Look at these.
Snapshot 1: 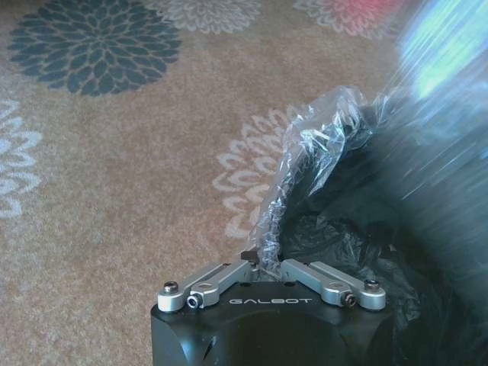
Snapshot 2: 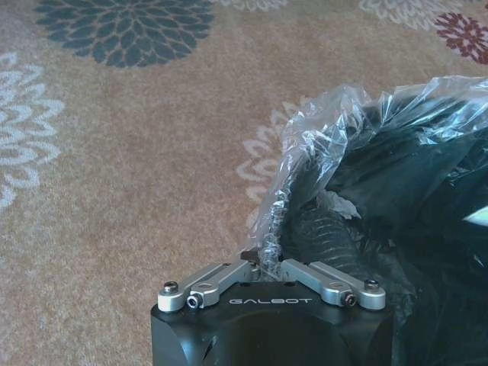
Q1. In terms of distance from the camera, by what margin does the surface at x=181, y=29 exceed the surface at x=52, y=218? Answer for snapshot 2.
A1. 22.9 cm

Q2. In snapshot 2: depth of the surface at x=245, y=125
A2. 58.6 cm

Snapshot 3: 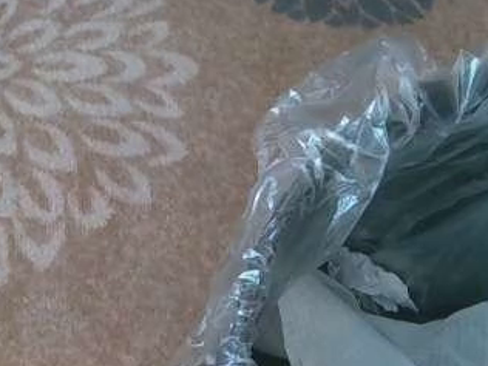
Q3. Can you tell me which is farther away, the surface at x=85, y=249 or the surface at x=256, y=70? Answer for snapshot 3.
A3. the surface at x=256, y=70

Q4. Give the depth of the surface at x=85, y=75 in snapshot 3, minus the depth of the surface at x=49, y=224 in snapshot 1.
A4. 9.0 cm

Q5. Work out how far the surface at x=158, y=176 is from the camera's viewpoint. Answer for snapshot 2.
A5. 50.7 cm

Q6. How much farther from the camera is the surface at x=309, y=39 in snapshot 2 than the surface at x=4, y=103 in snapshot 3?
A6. 20.4 cm

